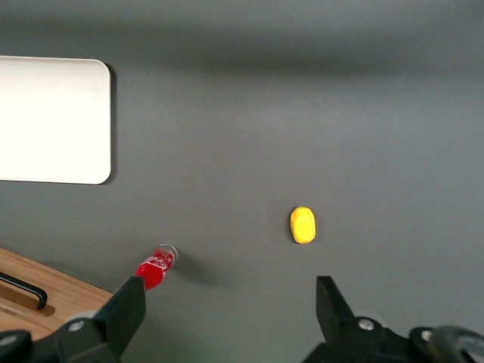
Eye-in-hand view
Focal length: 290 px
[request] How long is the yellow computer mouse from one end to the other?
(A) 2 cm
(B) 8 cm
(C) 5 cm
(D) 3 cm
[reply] B
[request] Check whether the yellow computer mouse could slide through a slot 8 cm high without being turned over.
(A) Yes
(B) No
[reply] A
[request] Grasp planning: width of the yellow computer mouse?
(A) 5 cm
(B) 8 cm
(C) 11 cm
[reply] A
